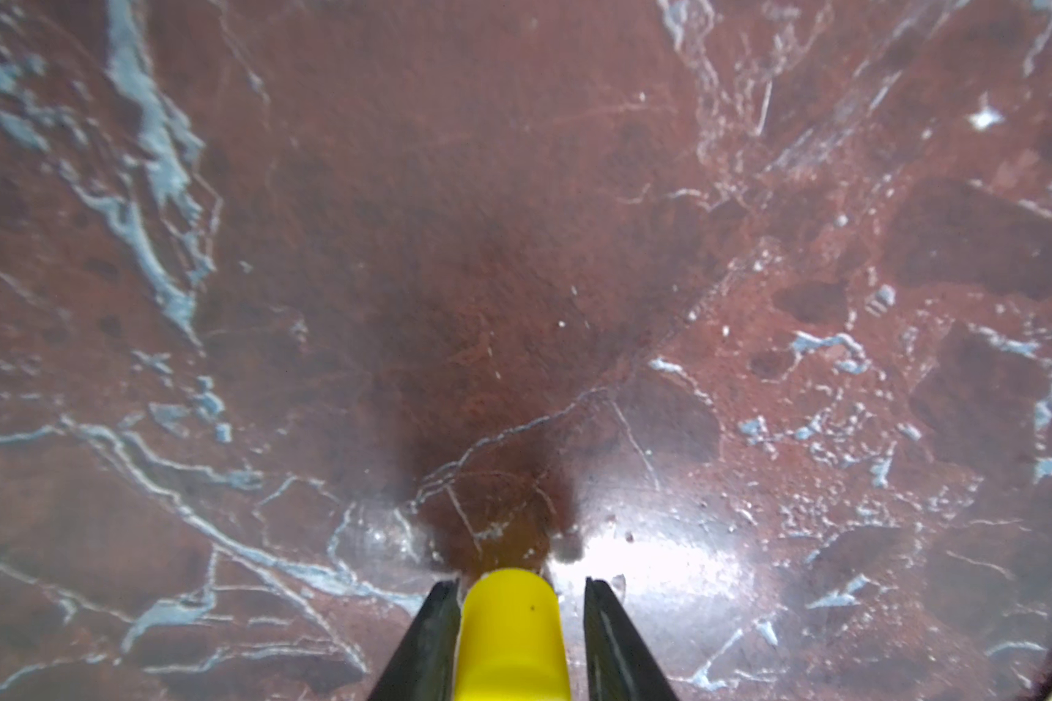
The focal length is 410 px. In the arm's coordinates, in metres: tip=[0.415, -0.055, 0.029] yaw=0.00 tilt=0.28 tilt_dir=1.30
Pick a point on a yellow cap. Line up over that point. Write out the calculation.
Yellow cap: pixel (511, 648)
Spot straight below the gripper: (518, 598)
Error right in the picture ≈ -0.002 m
Error up in the picture ≈ -0.002 m
Picture right, in the arm's axes = (cos(yaw), sin(yaw)) = (cos(0.00), sin(0.00)) = (1.000, 0.000)
Picture up, in the arm's axes = (-sin(yaw), cos(yaw)) = (0.000, 1.000)
Move = error right × picture right + error up × picture up = -0.002 × (1.000, 0.000) + (-0.002) × (0.000, 1.000) = (-0.002, -0.002) m
Target = tip + move = (0.415, -0.055) + (-0.002, -0.002) = (0.413, -0.057) m
Length of the move = √((-0.002)² + (-0.002)²) = 0.003 m
Lined up already (within 0.02 m)? 0.003 < 0.02, so yes
